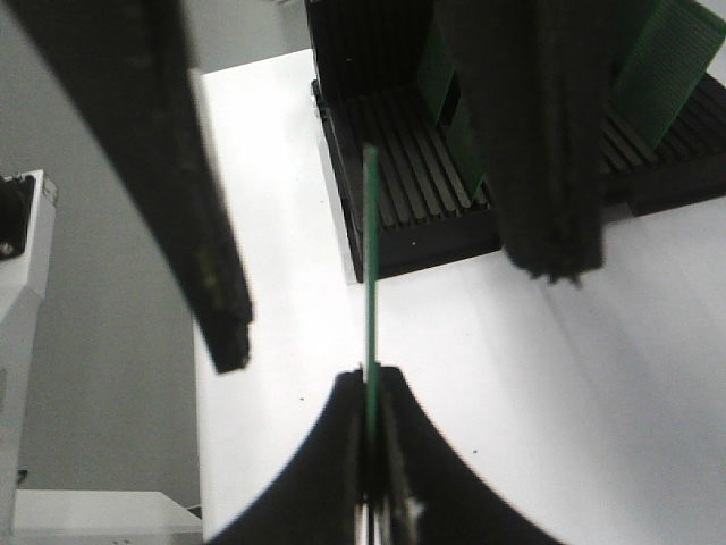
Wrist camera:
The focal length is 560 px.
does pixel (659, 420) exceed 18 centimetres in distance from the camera yes
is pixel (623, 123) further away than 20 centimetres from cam yes
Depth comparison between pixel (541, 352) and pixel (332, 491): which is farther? pixel (541, 352)
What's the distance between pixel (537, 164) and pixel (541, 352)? about 23.2 centimetres
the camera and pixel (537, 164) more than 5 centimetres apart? yes
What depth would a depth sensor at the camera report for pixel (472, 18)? about 8.7 centimetres
